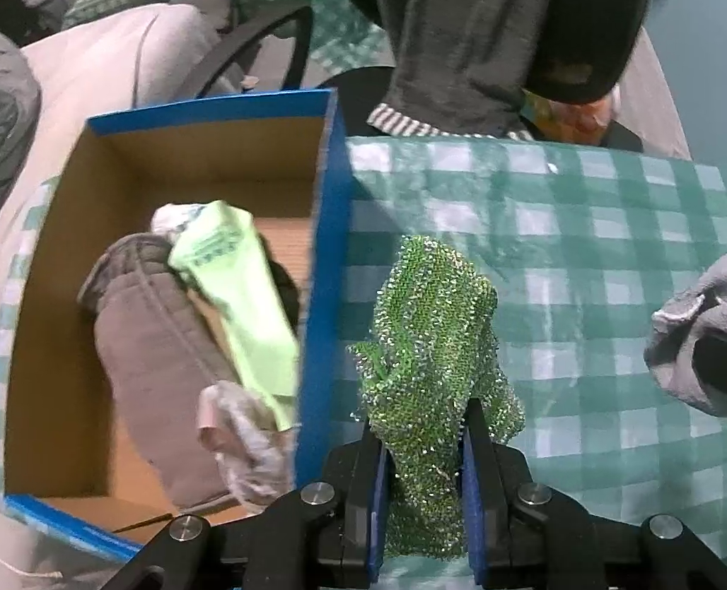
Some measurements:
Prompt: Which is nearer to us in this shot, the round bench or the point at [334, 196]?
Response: Not visible.

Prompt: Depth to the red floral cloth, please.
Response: Not in the image.

Prompt: I'm wondering how far the point at [437, 32] is from the sparkly green scrub cloth at pixel [435, 345].
Response: 60.6 cm.

Prompt: Ranking the green-and-white checked plastic cloth at pixel [636, 261] and the point at [701, 65] by distance from the camera, which comes out farther?
Response: The point at [701, 65].

Prompt: What's the distance from my viewpoint to the light-green cloth at pixel [233, 295]?
Response: 29.0 cm.

Prompt: Give the depth of the point at [207, 89] relative to the camera.
Response: 52.9 cm.

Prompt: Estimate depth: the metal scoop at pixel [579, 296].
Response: Not in frame.

